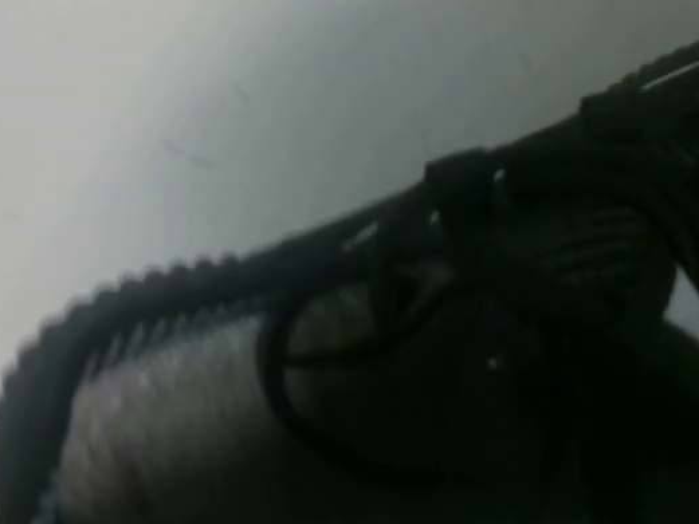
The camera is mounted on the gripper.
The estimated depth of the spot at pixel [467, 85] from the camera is 277 millimeters.
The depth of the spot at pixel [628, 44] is 272 millimeters.
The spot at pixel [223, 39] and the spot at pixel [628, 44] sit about 138 millimeters from each other.
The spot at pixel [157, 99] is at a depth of 286 millimeters.
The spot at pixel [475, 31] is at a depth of 276 millimeters.
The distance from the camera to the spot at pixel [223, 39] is 283 millimeters.
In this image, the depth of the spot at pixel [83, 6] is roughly 287 millimeters.
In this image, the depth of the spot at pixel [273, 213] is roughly 283 millimeters.
